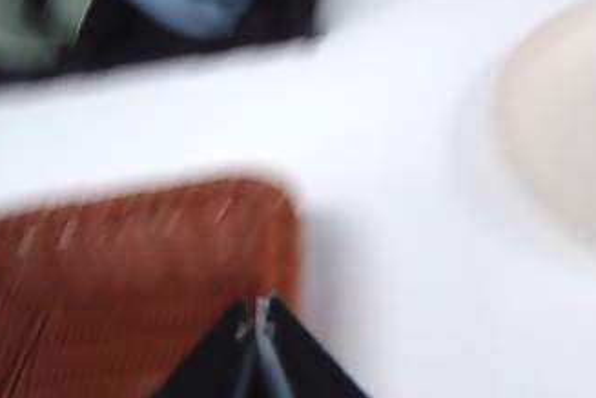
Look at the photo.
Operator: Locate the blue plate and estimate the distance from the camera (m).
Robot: blue plate not found
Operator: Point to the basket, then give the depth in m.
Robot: x=99, y=311, 0.441 m
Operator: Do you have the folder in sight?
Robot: no
